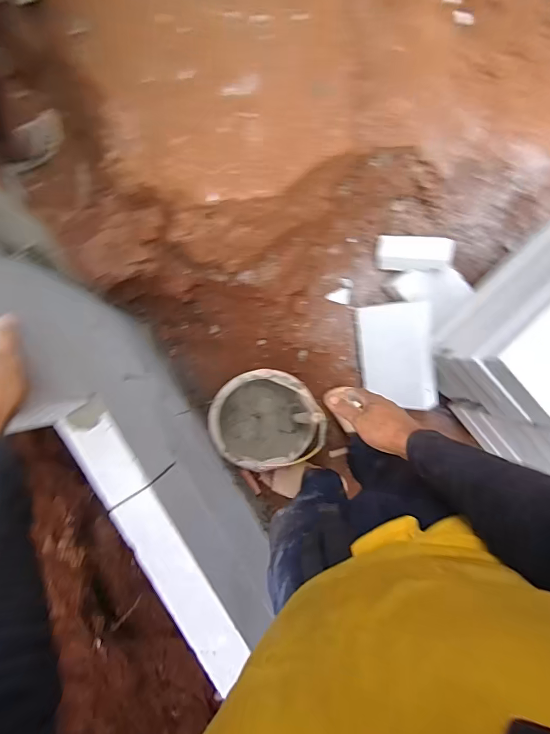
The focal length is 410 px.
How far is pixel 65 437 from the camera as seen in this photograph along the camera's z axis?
2.145ft

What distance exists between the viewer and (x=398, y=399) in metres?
1.197

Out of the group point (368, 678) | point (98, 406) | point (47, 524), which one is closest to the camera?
point (368, 678)

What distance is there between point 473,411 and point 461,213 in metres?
0.601

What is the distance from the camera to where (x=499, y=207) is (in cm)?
129.0

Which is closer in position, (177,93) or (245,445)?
(177,93)

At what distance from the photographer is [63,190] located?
1302 mm

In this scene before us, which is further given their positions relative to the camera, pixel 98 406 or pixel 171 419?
pixel 171 419

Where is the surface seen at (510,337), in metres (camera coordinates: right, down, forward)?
(0.498, -0.063, 0.867)

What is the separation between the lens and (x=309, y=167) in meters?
0.882

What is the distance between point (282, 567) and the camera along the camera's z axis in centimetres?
64.8

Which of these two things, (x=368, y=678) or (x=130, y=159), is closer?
(x=368, y=678)

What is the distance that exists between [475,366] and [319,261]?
0.509 meters

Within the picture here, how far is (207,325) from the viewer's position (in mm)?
1238

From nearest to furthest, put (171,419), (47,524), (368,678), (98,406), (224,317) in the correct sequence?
(368,678)
(98,406)
(47,524)
(171,419)
(224,317)

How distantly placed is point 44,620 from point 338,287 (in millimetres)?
1109

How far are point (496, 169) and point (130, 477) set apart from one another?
4.281 feet

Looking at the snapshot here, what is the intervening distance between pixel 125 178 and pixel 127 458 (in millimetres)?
628

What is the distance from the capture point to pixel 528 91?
128.3cm

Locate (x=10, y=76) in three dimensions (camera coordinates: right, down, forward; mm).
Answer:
(-740, -814, 1147)

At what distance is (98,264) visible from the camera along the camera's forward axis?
0.976 m

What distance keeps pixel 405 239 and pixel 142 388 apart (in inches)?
33.77

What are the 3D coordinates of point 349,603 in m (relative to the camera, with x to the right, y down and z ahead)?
(0.055, 0.173, 0.301)
